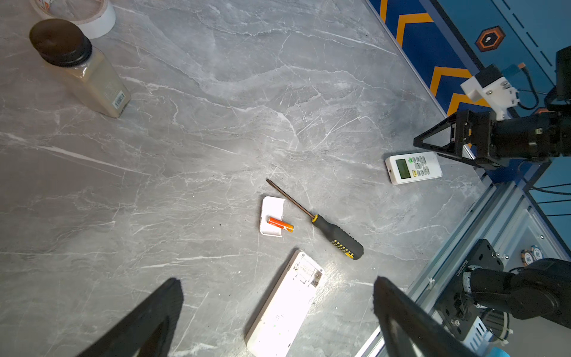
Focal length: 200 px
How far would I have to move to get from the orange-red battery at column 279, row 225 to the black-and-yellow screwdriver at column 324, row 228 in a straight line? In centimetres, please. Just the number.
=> 7.4
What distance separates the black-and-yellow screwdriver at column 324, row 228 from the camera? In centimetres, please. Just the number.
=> 32.4
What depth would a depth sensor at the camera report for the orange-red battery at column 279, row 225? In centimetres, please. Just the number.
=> 31.1
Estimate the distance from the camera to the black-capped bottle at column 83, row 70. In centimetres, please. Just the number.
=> 21.3
